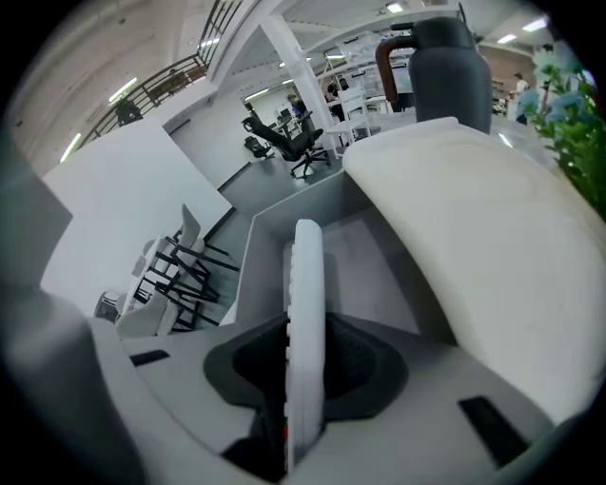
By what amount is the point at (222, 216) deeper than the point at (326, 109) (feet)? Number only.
2
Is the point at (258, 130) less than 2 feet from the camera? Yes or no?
no
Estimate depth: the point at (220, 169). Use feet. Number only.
14
